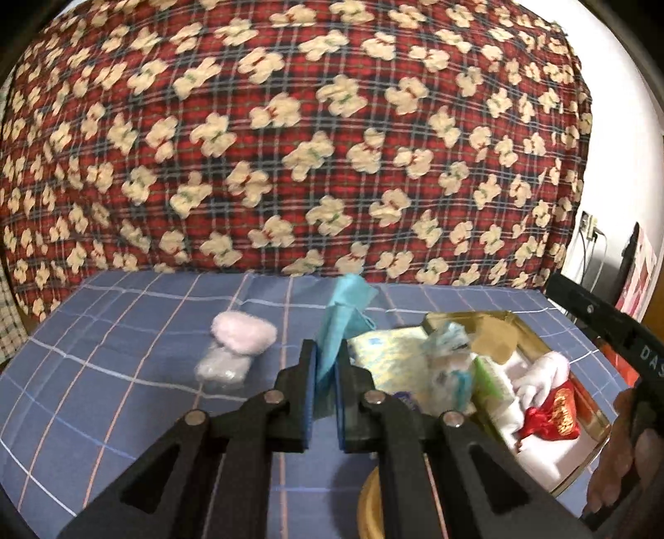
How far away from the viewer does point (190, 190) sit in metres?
0.358

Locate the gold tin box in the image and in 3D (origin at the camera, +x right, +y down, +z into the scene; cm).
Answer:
[519,321], at (32.2, 6.4, 32.6)

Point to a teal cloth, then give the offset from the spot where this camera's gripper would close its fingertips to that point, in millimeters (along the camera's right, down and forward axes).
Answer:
[342, 317], offset (8, -20, -24)

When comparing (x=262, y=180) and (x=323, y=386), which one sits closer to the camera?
(x=323, y=386)

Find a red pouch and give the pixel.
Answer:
[554, 417]

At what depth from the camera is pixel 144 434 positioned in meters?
0.161

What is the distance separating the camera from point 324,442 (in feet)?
0.652

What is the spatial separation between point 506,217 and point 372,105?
39.2cm

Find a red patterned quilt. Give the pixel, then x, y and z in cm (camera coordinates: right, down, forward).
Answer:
(311,137), at (-2.0, -22.4, 34.3)

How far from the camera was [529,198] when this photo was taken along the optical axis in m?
0.434

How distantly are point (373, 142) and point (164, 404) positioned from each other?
0.455 meters

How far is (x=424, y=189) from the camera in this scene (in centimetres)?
41.6

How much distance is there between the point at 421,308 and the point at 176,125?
0.527 metres

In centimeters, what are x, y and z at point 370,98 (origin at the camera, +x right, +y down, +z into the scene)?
(7.2, -29.1, 31.8)

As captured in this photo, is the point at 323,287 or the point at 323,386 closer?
the point at 323,386

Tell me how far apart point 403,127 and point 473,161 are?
0.555 feet

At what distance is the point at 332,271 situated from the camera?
0.488 meters

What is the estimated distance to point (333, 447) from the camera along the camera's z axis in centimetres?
19.3

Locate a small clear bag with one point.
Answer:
[222,371]

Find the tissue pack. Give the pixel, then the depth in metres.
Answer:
(388, 350), 0.241 metres

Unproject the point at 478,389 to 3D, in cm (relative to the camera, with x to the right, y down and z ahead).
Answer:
(15.7, 10.8, 20.9)

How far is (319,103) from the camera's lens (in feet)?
1.035

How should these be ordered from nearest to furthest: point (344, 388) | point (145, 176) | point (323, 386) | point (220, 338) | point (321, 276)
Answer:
point (344, 388) < point (323, 386) < point (220, 338) < point (145, 176) < point (321, 276)
